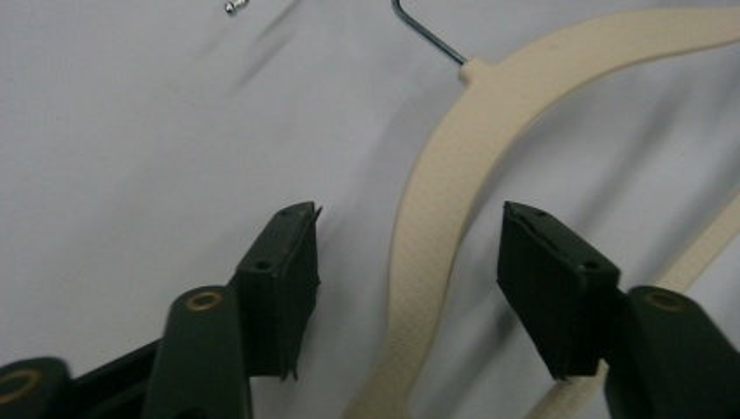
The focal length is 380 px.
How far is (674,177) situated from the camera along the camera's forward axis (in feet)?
0.404

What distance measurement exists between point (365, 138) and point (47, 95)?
107mm

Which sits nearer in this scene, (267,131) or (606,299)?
(606,299)

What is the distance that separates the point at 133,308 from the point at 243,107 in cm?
7.0

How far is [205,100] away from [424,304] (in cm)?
9.9

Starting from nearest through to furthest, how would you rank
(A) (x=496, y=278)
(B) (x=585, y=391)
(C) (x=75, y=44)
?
(B) (x=585, y=391), (A) (x=496, y=278), (C) (x=75, y=44)

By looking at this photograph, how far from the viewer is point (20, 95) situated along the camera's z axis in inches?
4.92

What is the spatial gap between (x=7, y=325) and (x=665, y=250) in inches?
7.51

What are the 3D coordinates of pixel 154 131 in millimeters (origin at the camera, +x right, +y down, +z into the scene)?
(-70, -25, 123)

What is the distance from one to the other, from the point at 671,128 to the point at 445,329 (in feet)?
0.345

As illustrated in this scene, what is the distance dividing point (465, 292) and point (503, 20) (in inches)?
4.10

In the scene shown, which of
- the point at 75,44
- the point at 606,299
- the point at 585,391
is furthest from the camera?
the point at 75,44

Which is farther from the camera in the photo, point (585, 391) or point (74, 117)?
point (74, 117)

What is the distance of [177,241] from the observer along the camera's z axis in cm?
11.1

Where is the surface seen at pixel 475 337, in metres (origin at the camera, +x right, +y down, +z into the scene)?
(0.029, 0.036, 0.106)

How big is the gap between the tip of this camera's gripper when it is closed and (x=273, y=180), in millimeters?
44

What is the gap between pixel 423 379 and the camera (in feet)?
0.334

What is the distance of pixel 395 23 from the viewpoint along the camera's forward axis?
0.140m

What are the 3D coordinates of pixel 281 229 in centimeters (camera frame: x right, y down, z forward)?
(-1.9, 0.4, 8.2)

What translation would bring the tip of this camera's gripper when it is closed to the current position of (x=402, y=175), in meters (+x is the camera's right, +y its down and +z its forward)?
(0.001, -0.018, 0.007)

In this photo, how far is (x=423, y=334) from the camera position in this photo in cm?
8.4

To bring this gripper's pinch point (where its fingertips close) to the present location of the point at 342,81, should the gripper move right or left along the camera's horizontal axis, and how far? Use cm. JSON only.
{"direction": "left", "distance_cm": 1.9}

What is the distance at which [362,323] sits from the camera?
10.6 cm

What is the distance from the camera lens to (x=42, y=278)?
0.349ft

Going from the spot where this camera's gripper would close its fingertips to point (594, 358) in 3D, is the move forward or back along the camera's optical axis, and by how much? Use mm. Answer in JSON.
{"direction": "back", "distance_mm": 46}

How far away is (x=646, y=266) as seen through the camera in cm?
11.2
